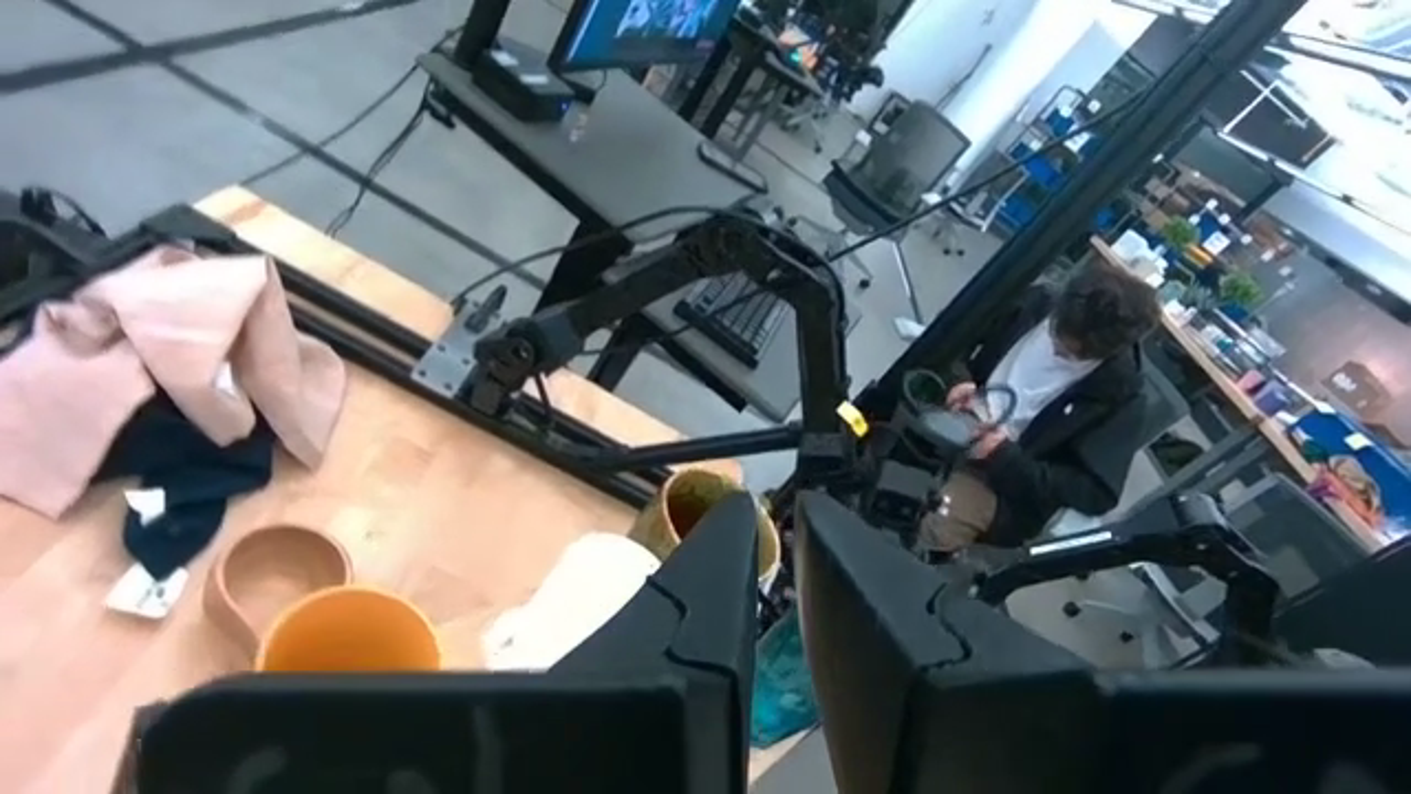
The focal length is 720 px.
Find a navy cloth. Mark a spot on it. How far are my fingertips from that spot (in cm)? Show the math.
Where the fingertips would meet: pixel (777, 529), depth ~ 11.0 cm
Navy cloth: pixel (164, 453), depth ~ 55.7 cm
Forward = object depth - fingertip depth = 55.7 - 11.0 = 44.7 cm
Right of the fingertips ~ -44.1 cm
Down from the fingertips ~ 2.0 cm
Distance = sqrt(forward**2 + right**2 + down**2) = sqrt(44.7**2 + (-44.1)**2 + 2.0**2) = 62.8 cm
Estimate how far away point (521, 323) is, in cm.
77.2
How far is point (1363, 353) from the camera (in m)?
3.882
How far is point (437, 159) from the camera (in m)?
2.799
